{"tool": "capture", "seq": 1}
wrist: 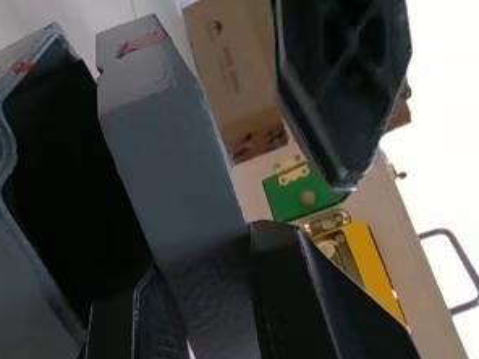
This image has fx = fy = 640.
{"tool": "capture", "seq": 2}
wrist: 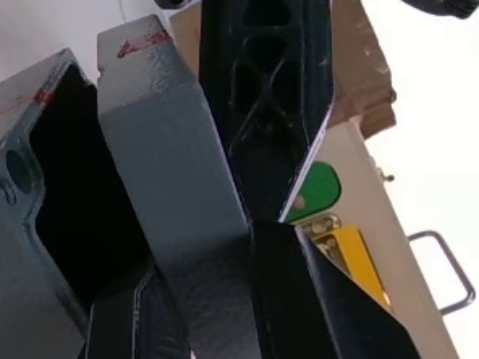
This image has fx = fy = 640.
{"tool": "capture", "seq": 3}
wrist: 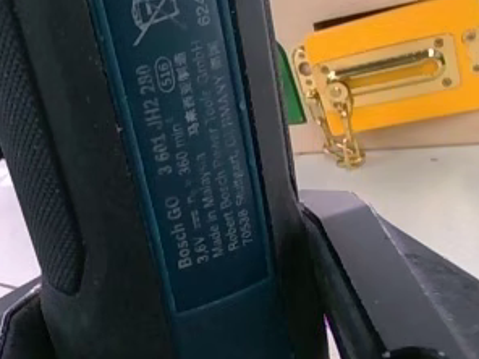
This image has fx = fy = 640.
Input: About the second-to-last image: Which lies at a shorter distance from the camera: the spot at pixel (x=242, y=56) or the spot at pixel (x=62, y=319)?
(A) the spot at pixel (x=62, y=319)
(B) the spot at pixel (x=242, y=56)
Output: A
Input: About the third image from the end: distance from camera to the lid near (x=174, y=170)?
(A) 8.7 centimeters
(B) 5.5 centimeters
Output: A
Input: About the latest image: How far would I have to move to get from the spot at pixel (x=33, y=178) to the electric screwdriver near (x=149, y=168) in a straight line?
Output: 1.3 centimeters.
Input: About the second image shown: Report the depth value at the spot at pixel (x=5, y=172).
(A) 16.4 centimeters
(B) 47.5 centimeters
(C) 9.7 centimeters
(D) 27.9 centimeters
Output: C
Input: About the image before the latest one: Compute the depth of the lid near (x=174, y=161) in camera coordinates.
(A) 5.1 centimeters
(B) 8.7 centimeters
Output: B
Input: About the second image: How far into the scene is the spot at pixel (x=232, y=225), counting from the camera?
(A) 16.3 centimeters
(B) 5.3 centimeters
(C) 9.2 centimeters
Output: C
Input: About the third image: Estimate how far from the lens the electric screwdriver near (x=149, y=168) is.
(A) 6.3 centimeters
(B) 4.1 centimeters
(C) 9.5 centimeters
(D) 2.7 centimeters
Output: A
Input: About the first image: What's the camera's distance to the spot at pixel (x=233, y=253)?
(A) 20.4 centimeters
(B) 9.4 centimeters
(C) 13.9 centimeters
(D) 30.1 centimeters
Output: B
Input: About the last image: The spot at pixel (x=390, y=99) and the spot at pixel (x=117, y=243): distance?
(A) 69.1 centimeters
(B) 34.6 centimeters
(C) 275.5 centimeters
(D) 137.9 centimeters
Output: B
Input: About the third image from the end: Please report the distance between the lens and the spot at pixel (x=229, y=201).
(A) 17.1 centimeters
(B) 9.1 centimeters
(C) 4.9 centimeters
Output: B
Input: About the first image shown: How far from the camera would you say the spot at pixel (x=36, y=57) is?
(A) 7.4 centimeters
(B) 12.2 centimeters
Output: B
